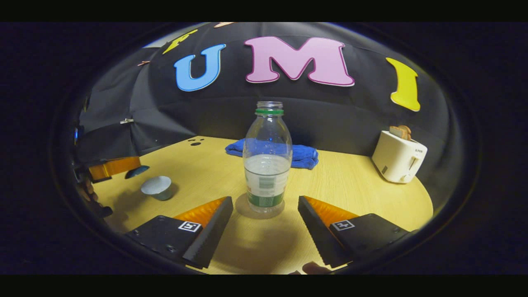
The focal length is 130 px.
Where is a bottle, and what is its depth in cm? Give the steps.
Pixel: (267, 160)
Edges: (242, 159), (292, 159)
Apparent size = 292 - 242 = 50 px
Actual size: about 6.9 cm
Distance from the camera = focal length * actual size / apparent size = 130 * 6.9 / 50 = 17.9 cm
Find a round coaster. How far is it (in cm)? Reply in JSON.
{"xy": [263, 215], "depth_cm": 22.5}
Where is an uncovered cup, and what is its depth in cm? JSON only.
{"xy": [157, 187], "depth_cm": 25.0}
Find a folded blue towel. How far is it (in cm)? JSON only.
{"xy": [303, 154], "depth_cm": 43.7}
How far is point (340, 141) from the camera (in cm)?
48.3
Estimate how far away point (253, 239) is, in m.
0.172
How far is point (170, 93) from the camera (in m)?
0.560
